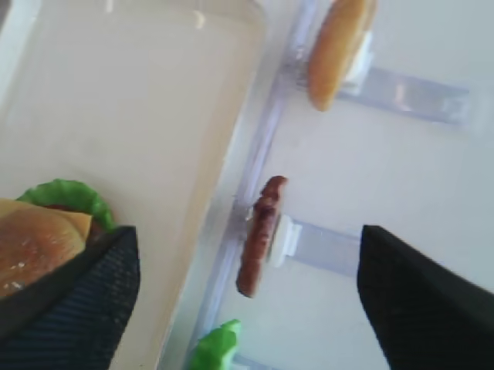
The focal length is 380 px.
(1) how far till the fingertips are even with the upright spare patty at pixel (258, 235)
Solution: It's 10.6 centimeters.
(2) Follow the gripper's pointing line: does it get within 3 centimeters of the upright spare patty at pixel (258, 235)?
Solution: nope
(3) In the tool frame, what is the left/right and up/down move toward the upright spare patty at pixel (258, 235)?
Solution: Go 0.7 centimeters to the right and 5.9 centimeters down.
